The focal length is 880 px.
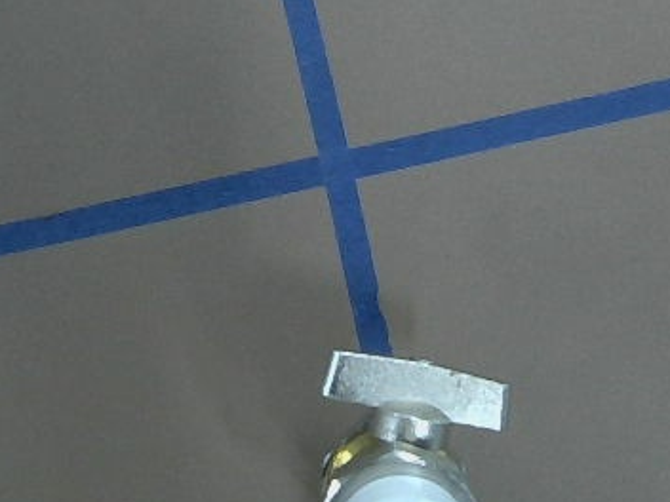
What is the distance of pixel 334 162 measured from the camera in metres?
0.28

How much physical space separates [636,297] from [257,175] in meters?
0.13

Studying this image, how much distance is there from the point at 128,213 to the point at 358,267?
0.253ft

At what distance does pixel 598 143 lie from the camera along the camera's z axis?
0.28 meters

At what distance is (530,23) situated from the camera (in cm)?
28.2

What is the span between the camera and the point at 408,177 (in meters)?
0.28

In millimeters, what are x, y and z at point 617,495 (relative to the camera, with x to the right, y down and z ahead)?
(90, 78, 285)

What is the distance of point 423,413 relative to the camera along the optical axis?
0.750 ft

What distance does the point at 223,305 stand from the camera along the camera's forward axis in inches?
11.30

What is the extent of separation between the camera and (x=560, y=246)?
0.28 metres

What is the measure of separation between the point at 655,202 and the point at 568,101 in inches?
1.70

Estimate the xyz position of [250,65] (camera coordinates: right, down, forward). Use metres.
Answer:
(-0.028, -0.061, 0.285)

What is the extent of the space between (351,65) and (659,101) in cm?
10.1

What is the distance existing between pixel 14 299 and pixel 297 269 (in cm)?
9.3

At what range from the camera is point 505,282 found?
11.19 inches

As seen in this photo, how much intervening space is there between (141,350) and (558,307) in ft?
0.44

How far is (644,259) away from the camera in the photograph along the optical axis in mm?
283

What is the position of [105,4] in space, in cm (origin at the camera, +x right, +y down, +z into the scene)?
(-7.6, -8.1, 28.6)
